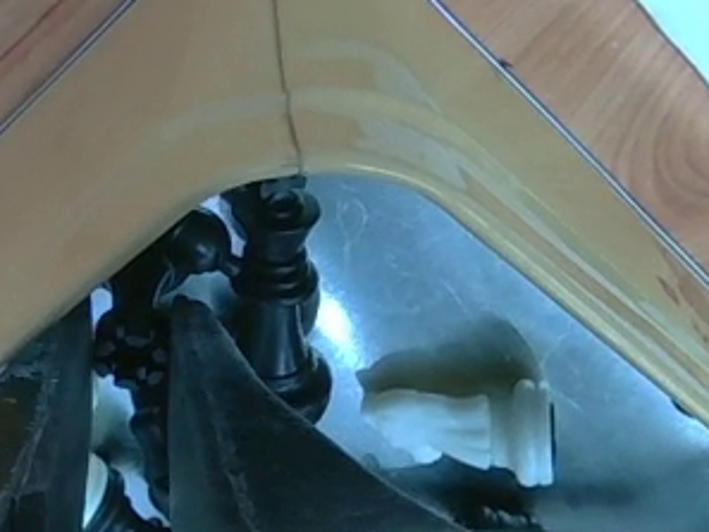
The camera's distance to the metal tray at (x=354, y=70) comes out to 11.7 cm.
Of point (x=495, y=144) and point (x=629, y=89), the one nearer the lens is point (x=495, y=144).
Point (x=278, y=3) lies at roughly 12.4 cm from the camera.
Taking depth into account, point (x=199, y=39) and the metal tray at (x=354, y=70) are 2.2 cm apart.
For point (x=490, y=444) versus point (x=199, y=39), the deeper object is point (x=490, y=444).
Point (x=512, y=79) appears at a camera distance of 15.8 cm.
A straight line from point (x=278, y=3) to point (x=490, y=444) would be 9.3 cm long.
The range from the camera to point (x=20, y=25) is 14.2 cm.
